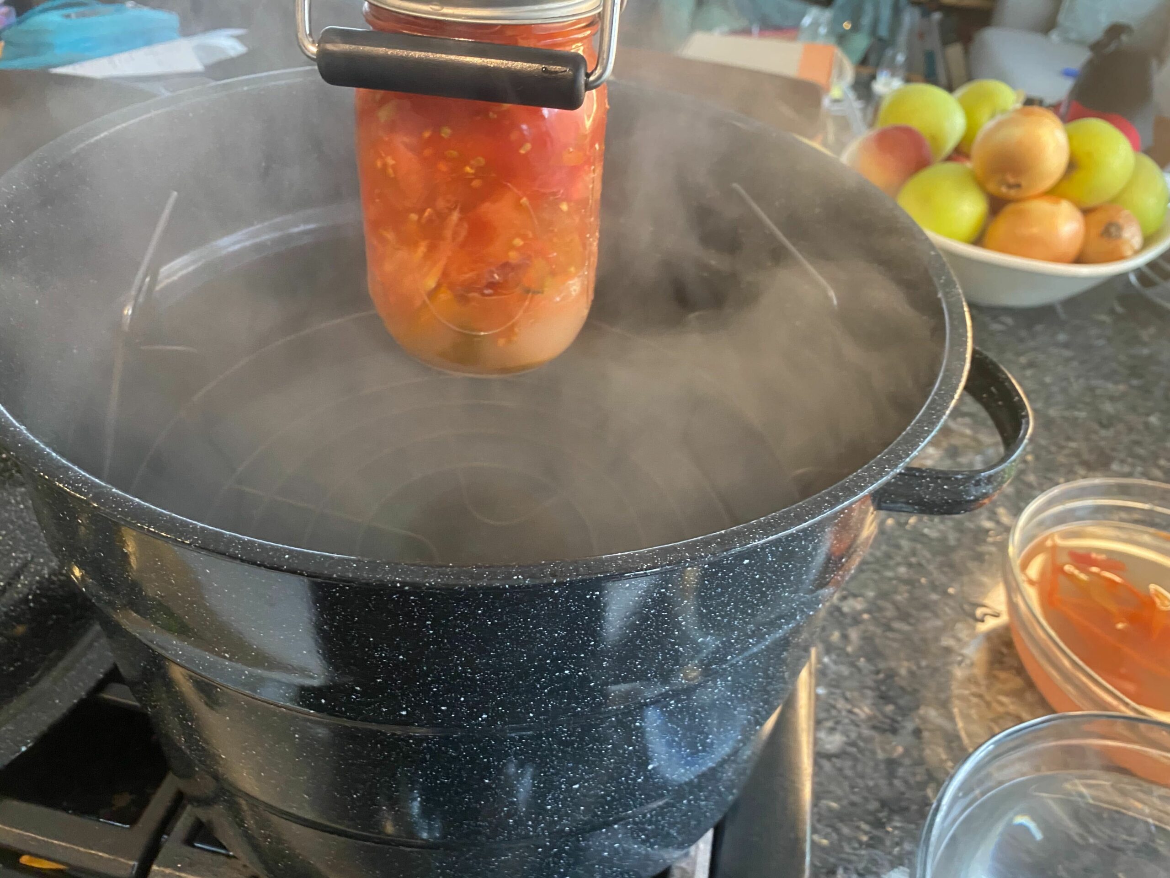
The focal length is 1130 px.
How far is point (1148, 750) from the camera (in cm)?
57.0
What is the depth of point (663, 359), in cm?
65.4
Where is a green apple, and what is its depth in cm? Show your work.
Position in the image: (947, 200)
Opposite edges: (907, 180), (986, 220)
Size in pixels = sqrt((986 - 907)^2 + (220 - 180)^2) = 89 px
Physical size ≈ 6.4 cm
Depth = focal length * physical size / size in pixels = 1130 * 6.4 / 89 = 81.3 cm
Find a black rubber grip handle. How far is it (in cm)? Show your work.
Position in the image: (450, 67)
Opposite edges: (317, 53), (584, 83)
Size in pixels = sqrt((584 - 317)^2 + (83 - 53)^2) = 269 px
Physical size ≈ 10.0 cm
Depth = focal length * physical size / size in pixels = 1130 * 10.0 / 269 = 42.0 cm
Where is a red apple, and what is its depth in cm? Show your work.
Position in the image: (889, 156)
Opposite edges: (844, 162), (929, 151)
Size in pixels = sqrt((929 - 844)^2 + (162 - 151)^2) = 86 px
Physical size ≈ 6.6 cm
Depth = focal length * physical size / size in pixels = 1130 * 6.6 / 86 = 86.7 cm
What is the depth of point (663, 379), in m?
0.651
